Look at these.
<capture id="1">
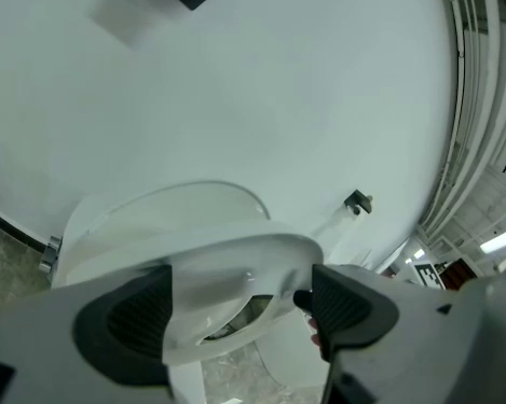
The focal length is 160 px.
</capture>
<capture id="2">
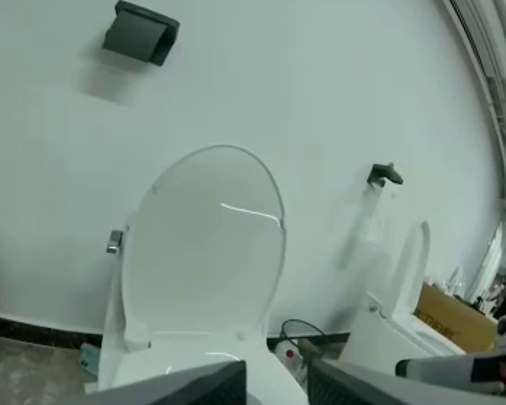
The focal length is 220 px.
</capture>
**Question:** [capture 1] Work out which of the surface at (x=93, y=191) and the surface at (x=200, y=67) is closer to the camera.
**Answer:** the surface at (x=200, y=67)

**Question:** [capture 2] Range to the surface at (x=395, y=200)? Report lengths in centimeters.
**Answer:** ~113.6 cm

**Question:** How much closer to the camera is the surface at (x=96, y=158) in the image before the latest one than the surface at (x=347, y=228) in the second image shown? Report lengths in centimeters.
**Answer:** 71.7 cm

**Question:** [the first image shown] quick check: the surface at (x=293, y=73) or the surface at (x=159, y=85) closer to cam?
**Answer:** the surface at (x=159, y=85)

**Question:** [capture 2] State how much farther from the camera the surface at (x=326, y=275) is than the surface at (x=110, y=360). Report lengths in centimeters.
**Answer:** ~73.3 cm

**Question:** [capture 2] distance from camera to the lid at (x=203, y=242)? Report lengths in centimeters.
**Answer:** ~43.9 cm

